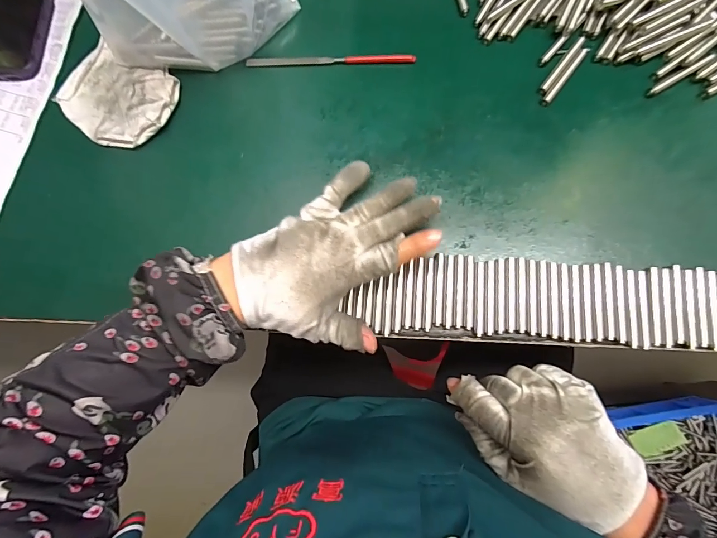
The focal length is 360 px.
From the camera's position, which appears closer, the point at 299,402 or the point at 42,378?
the point at 42,378

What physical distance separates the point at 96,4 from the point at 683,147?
50.4cm

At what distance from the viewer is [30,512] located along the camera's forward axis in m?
0.177

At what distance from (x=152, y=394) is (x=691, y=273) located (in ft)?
1.268

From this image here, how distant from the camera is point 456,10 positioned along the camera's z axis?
333 mm

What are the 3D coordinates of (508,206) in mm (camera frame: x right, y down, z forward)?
(124, -52, 296)

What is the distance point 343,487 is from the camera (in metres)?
0.213

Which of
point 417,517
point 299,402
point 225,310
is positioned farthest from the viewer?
point 299,402

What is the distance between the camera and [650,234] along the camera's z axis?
28.2cm

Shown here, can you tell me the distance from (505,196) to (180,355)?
0.271 metres

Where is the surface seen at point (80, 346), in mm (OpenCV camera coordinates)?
(-165, 46, 211)

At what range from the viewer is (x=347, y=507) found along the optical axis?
0.651ft

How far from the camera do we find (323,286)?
246 mm

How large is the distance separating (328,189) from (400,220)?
65 mm

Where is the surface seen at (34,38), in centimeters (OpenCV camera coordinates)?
(-33.7, -23.9, 37.0)

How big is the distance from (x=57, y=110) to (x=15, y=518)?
0.366m

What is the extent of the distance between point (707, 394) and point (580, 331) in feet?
3.123

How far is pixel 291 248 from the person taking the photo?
256 millimetres

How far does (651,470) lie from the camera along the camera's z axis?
2.637 feet

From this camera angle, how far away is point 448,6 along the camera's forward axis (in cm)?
33.4

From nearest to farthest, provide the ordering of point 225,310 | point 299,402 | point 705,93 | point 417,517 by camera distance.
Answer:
point 417,517 < point 225,310 < point 705,93 < point 299,402

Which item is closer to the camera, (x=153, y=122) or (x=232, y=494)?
(x=232, y=494)

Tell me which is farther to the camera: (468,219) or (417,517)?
(468,219)
